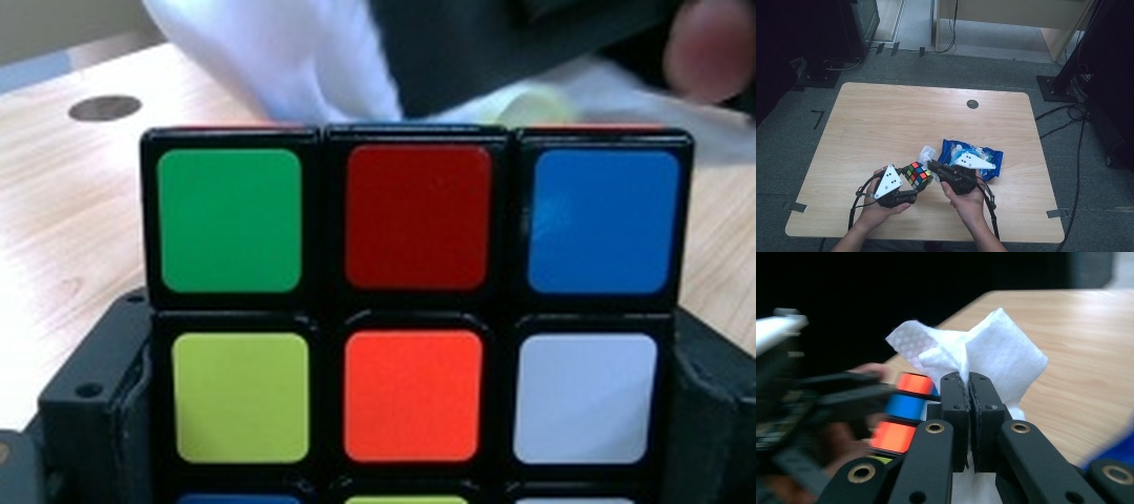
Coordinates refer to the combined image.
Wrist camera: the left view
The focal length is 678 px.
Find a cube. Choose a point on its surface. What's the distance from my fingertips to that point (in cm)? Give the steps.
Where the fingertips would meet: at (374, 361), depth ≈ 11.4 cm
Cube: at (415, 396), depth ≈ 8.1 cm
Forward = object depth − fingertip depth = 8.1 − 11.4 = -3.3 cm
Right of the fingertips ≈ 0.2 cm
Down from the fingertips ≈ 0.2 cm
Distance = √(forward² + right² + down²) = √((-3.3)² + 0.2² + 0.2²) = 3.3 cm
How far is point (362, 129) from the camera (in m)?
0.075
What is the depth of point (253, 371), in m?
0.081
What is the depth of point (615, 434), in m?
0.081
